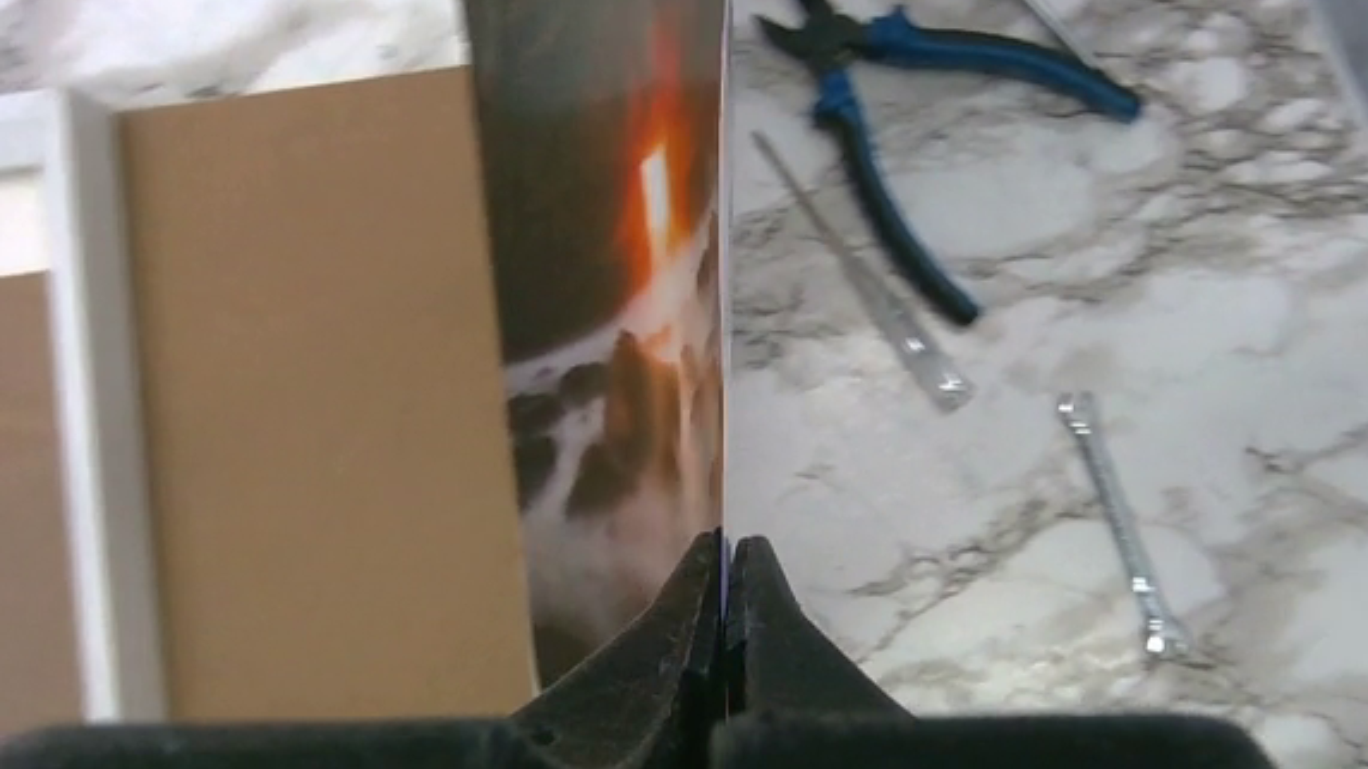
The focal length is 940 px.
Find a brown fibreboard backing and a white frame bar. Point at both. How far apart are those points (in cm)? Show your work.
Brown fibreboard backing: pixel (343, 578), depth ≈ 38.0 cm
White frame bar: pixel (56, 130), depth ≈ 36.8 cm
Difference across the image ≈ 21.0 cm
Depth difference = 38.0 − 36.8 = 1.2 cm
Distance = √(difference across the image² + depth difference²) = √(21.0² + 1.2²) = 21.0 cm
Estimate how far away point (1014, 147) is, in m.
0.37
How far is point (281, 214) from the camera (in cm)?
39.0
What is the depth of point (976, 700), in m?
0.37
